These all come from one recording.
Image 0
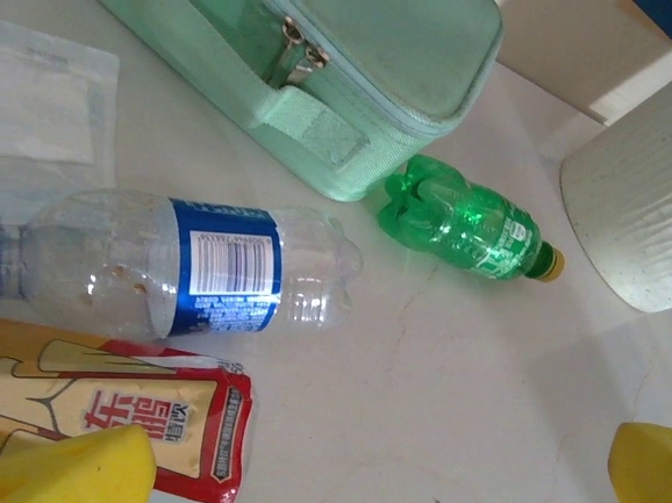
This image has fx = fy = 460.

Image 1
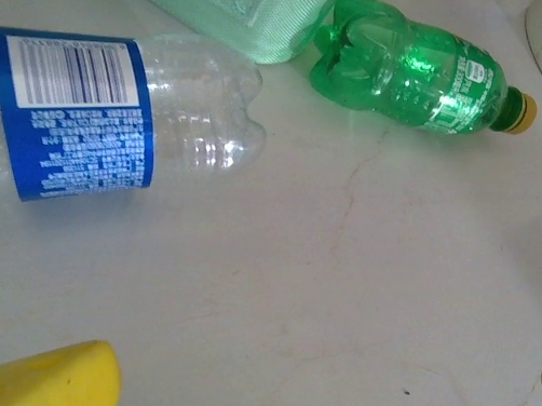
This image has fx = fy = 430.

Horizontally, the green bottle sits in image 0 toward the right.
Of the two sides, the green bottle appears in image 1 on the right.
